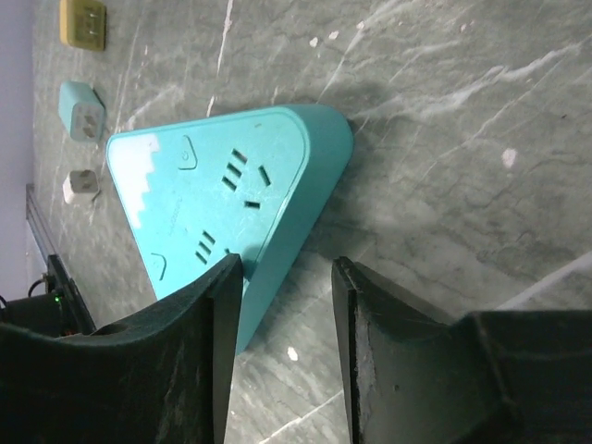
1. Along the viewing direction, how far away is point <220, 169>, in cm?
About 14.7 cm
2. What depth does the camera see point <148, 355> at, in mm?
About 67 mm
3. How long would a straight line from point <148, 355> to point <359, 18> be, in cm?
About 13.4 cm
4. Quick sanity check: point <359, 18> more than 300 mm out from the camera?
No
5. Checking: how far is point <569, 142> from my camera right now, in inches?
About 3.8 in
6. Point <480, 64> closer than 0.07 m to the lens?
No
